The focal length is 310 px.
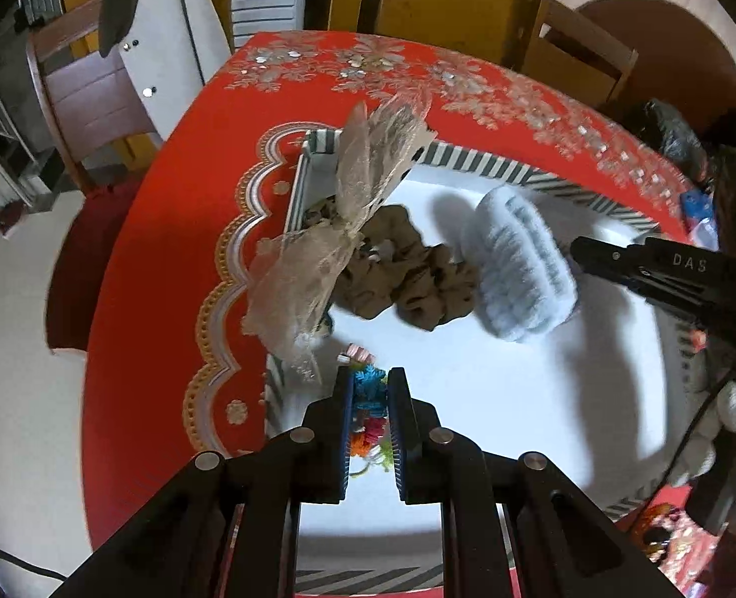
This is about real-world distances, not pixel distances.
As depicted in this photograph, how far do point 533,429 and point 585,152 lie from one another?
0.335 m

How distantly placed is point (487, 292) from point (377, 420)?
0.291ft

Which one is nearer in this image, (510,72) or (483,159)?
(483,159)

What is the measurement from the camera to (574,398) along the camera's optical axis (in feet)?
0.515

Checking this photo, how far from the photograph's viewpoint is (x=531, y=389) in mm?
155

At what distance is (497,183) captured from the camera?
0.617 feet

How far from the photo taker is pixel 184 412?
12.6 centimetres

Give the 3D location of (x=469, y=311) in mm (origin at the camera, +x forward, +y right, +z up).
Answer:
(151, 52, -6)

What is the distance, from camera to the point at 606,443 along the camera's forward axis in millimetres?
149

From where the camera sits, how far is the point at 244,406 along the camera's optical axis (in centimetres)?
13.3

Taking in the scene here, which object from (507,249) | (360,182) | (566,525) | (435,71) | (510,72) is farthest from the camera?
(510,72)

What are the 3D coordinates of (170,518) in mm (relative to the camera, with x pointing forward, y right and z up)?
(45, -44, -49)

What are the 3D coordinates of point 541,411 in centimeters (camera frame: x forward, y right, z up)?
(15.2, 10.2, -6.6)

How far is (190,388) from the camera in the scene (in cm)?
13.1

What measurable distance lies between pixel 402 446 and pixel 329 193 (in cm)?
14.9

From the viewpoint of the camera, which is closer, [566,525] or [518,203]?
[566,525]

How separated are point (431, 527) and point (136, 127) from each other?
2.655ft

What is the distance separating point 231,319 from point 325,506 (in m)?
0.104

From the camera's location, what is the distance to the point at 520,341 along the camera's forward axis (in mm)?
158

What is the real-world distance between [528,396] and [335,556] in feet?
0.443

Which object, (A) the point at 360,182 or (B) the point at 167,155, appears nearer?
(A) the point at 360,182

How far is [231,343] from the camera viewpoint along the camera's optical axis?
143 millimetres

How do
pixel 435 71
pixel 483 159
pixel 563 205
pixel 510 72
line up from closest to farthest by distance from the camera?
pixel 483 159
pixel 563 205
pixel 435 71
pixel 510 72
